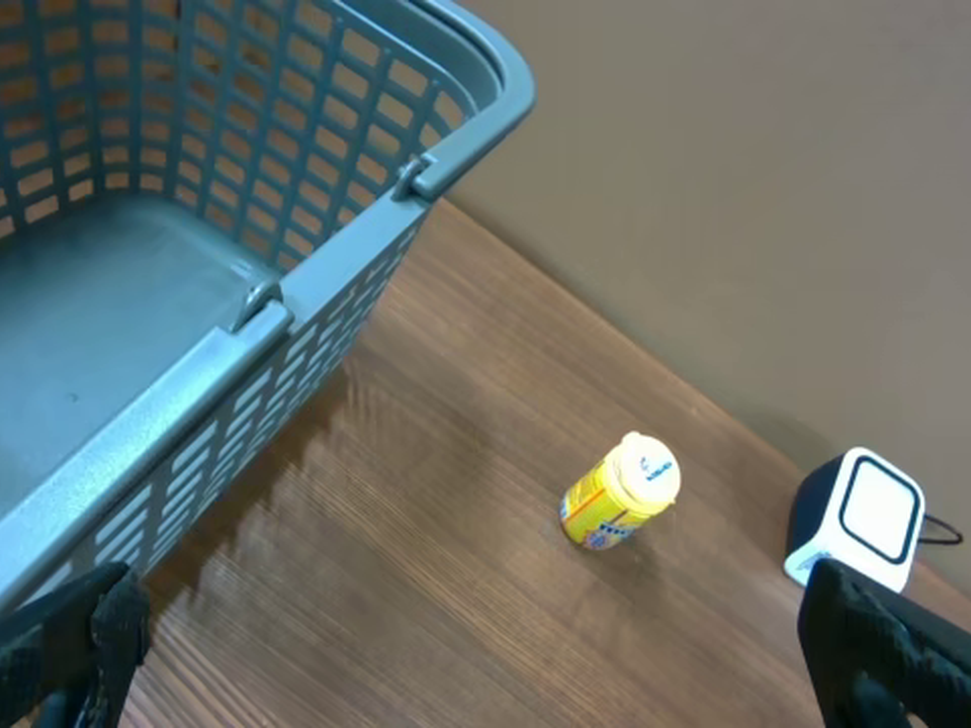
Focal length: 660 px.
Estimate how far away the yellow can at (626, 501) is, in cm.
47.0
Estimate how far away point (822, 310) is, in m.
0.619
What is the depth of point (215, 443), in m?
0.283
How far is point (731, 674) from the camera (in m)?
0.511
